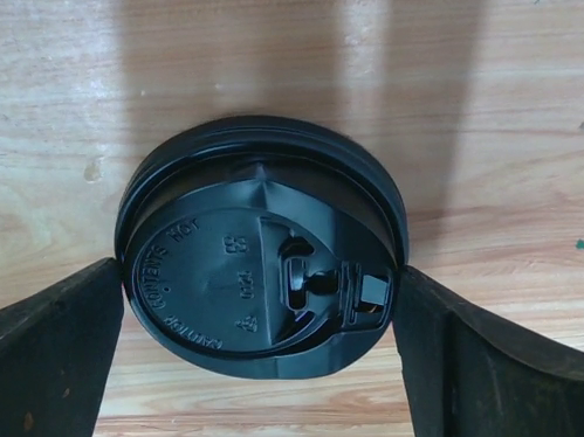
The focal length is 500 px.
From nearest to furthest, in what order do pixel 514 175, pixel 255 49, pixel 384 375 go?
pixel 255 49 < pixel 514 175 < pixel 384 375

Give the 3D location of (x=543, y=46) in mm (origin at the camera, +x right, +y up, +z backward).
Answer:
(61, 42, -121)

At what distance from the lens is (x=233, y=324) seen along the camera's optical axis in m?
0.148

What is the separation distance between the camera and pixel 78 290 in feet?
0.378

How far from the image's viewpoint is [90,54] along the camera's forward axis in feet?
0.394

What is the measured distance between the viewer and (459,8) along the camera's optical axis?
4.56 inches

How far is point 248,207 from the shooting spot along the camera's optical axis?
12.5 centimetres

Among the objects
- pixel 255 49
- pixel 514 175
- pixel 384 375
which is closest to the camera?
pixel 255 49

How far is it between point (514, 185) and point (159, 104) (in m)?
0.101

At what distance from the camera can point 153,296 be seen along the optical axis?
143 mm

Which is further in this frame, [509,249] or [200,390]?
[200,390]

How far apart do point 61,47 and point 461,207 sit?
4.59 inches

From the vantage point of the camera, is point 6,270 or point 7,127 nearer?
point 7,127

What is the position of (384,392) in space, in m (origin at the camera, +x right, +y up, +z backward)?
(0.037, -0.069, -0.202)

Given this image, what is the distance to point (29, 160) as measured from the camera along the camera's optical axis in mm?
137

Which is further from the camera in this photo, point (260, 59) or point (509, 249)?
point (509, 249)

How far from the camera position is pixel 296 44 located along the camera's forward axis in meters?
0.120

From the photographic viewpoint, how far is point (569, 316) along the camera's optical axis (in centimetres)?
17.8

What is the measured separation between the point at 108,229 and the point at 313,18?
0.285 feet

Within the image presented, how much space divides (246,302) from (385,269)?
0.040 m

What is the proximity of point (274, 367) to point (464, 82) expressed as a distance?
0.099m

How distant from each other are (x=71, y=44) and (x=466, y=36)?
9.5 centimetres

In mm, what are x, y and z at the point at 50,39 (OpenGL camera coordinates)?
(-58, 43, -118)
